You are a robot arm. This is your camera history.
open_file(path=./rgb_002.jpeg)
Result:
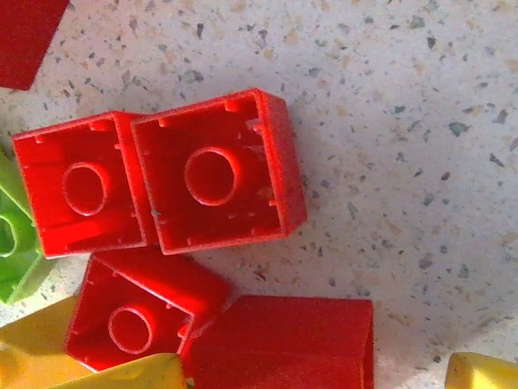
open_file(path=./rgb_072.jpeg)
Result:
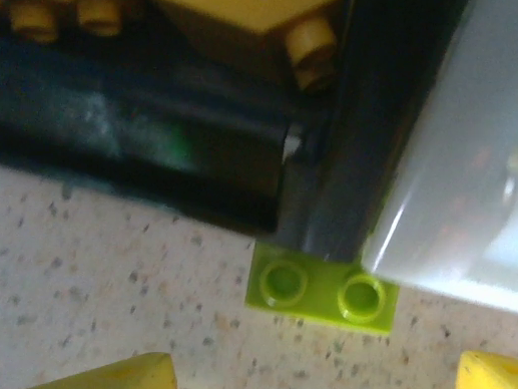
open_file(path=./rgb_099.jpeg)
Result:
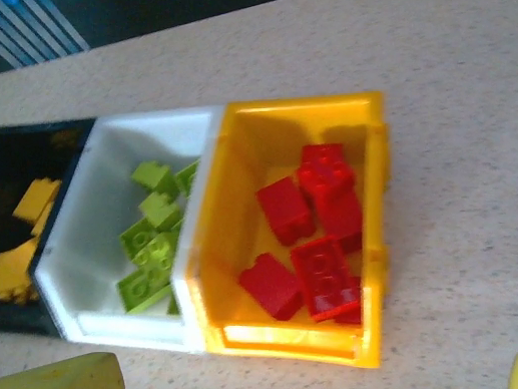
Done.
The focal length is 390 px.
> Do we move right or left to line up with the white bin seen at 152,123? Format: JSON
{"value": "left"}
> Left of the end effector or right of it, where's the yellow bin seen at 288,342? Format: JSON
{"value": "left"}
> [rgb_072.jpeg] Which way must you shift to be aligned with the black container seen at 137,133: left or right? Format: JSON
{"value": "left"}
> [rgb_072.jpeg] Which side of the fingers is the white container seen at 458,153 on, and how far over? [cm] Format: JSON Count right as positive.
{"right_cm": 1.6}
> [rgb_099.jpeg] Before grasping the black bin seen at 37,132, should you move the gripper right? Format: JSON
{"value": false}
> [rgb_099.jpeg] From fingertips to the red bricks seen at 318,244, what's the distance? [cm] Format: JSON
{"value_cm": 17.2}
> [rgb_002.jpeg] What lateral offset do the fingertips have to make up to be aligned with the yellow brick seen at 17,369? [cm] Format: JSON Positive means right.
{"right_cm": -7.9}
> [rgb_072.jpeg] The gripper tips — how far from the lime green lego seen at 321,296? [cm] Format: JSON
{"value_cm": 2.5}
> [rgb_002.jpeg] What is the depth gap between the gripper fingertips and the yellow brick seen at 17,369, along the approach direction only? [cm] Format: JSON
{"value_cm": 0.7}
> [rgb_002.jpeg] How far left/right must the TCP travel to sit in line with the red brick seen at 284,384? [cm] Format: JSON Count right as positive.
{"right_cm": -0.7}
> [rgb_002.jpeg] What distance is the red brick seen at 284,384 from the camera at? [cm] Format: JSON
{"value_cm": 8.4}
